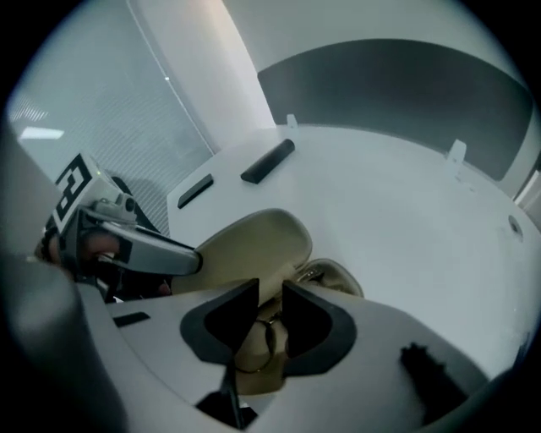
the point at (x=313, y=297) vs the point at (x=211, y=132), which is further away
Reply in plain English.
Probably the point at (x=211, y=132).
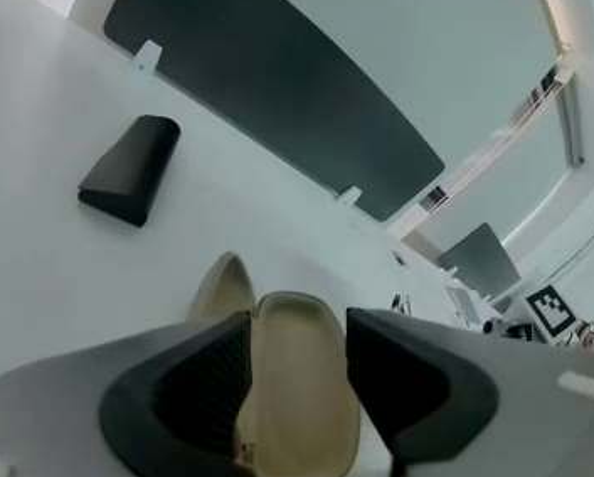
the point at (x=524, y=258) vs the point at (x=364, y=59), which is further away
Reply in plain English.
Probably the point at (x=524, y=258).
